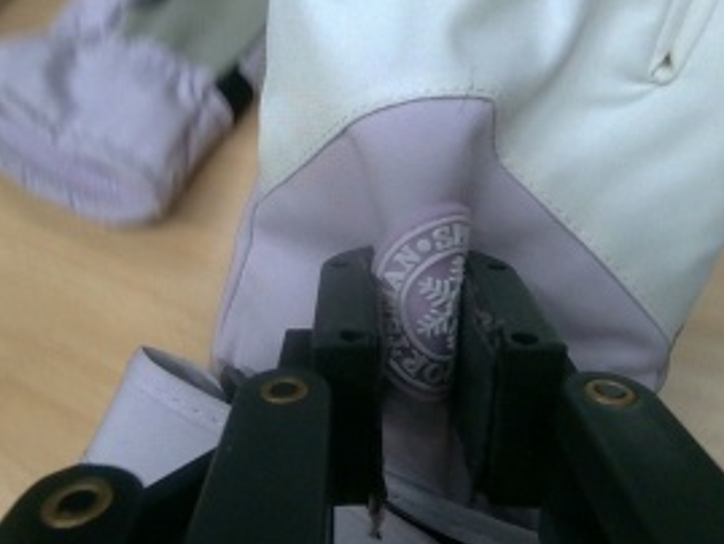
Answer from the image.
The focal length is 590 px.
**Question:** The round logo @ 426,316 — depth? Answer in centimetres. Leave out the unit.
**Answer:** 9.3

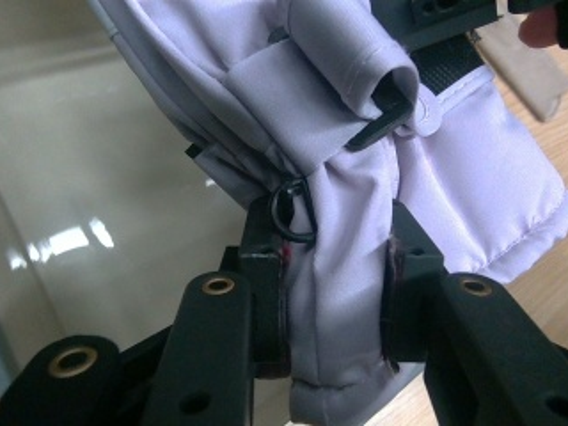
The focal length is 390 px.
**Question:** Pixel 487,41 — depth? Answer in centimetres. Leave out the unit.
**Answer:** 40.2

